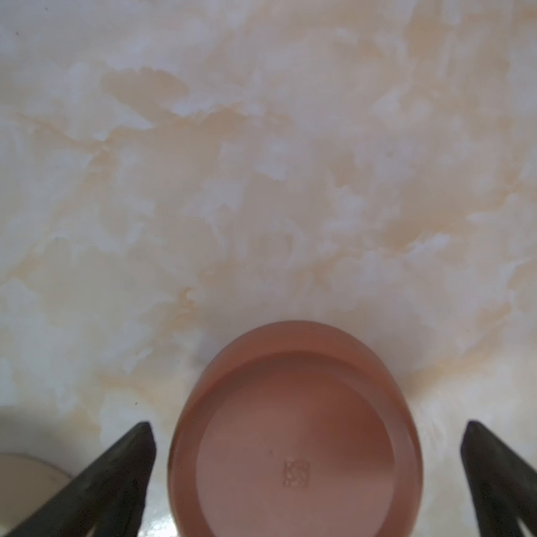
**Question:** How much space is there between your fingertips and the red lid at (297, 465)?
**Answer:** 9 millimetres

